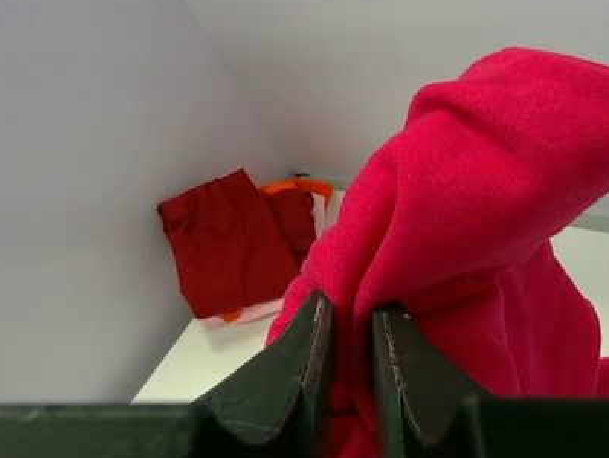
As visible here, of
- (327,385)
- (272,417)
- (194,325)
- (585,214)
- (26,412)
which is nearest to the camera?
(26,412)

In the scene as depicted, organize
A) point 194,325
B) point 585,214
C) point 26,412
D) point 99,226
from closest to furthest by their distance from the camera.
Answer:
point 26,412 → point 585,214 → point 99,226 → point 194,325

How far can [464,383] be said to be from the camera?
0.085 m

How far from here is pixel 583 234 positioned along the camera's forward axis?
0.744 metres

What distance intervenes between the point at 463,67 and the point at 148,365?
652 millimetres

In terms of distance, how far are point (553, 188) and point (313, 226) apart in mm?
775

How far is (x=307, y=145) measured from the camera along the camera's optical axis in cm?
103.7

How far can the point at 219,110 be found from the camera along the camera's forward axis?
0.990 metres

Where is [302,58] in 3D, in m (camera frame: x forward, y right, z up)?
(0.859, -0.001, 0.243)

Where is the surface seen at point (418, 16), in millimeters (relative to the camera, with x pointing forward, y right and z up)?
(681, 132, 246)

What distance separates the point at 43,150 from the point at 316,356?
78.6cm

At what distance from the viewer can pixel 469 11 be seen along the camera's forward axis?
636 mm

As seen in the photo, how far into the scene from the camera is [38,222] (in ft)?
2.655

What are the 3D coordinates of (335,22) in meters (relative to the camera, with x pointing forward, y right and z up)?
(0.764, 0.040, 0.265)

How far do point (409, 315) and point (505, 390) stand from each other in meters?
0.031

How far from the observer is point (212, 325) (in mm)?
942

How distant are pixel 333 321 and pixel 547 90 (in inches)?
2.51

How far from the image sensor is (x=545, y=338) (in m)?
0.163

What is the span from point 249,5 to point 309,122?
0.216 metres

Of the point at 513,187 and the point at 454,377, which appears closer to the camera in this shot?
the point at 454,377

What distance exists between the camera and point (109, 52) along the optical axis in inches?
33.04

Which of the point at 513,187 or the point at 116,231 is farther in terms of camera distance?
the point at 116,231
